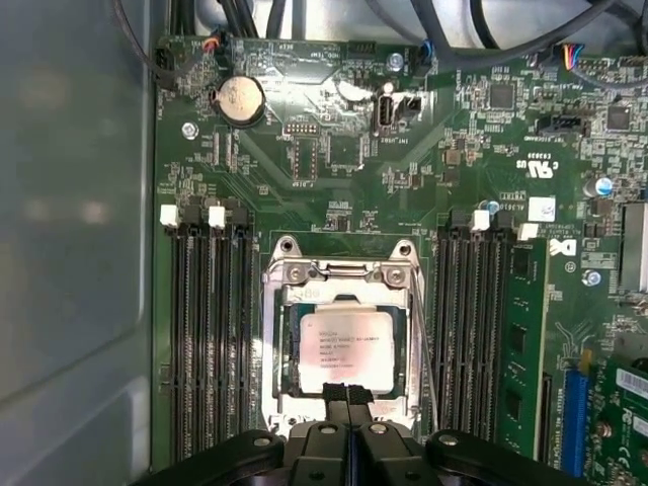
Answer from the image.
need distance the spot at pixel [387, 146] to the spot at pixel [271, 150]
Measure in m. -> 0.055 meters
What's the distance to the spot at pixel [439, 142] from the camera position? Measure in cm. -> 19.2 centimeters
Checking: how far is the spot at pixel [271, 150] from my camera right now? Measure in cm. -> 19.0 centimeters
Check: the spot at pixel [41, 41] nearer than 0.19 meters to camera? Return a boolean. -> true
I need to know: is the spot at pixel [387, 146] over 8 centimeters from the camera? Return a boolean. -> true
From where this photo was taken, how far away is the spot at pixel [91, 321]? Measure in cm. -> 14.3 centimeters
